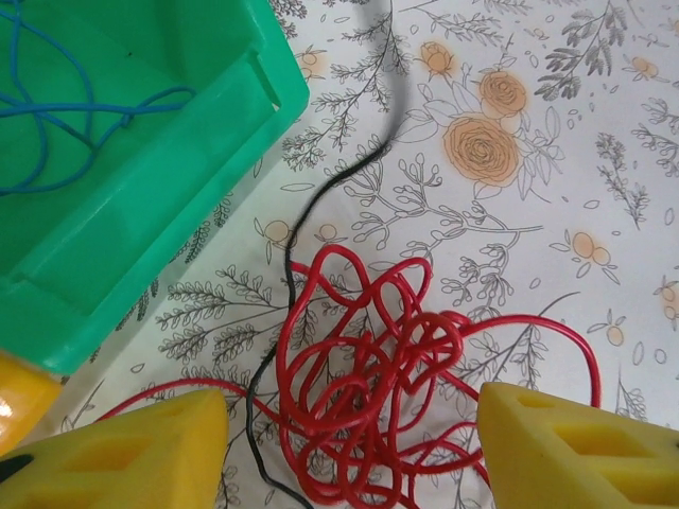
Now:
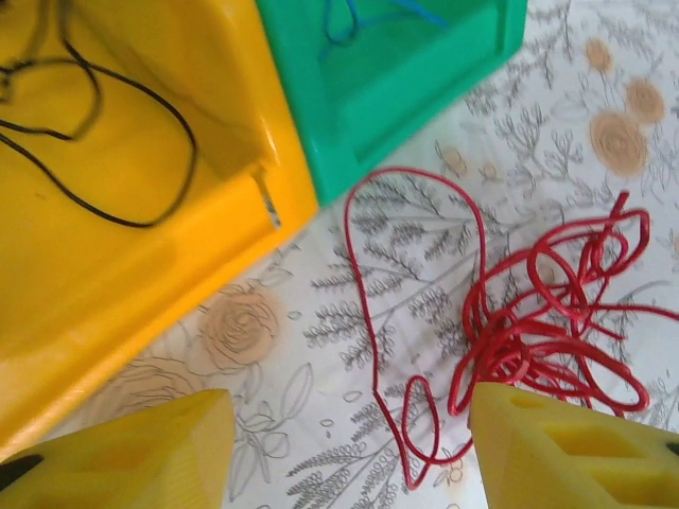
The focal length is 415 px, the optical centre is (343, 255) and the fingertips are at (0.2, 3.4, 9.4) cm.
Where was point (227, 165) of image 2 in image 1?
out of view
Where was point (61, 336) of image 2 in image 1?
out of view
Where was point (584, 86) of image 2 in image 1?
[427, 97]
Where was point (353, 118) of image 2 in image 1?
[50, 269]
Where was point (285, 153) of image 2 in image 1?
out of view
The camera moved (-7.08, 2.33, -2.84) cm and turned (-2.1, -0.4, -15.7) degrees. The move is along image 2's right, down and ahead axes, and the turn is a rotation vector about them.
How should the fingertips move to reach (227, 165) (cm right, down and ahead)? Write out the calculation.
Same point in image 1: out of view, so can't triangulate
Depth: about 14.0 cm
Right of the camera = (x - centre x) * depth / focal length = (227 - 343) * 14.0 / 415 = -3.9 cm
Down from the camera = (y - centre y) * depth / focal length = (165 - 255) * 14.0 / 415 = -3.0 cm
Offset = (right, down, depth) - fingertips = (-3.9, -3.0, 14.0) - (0.2, 3.4, 9.4) = (-4.1, -6.4, 4.6) cm
Between the fingers? no
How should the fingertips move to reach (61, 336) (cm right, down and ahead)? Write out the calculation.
Same point in image 1: out of view, so can't triangulate
Depth: about 9.6 cm
Right of the camera = (x - centre x) * depth / focal length = (61 - 343) * 9.6 / 415 = -6.5 cm
Down from the camera = (y - centre y) * depth / focal length = (336 - 255) * 9.6 / 415 = 1.9 cm
Offset = (right, down, depth) - fingertips = (-6.5, 1.9, 9.6) - (0.2, 3.4, 9.4) = (-6.7, -1.5, 0.2) cm
Between the fingers? no
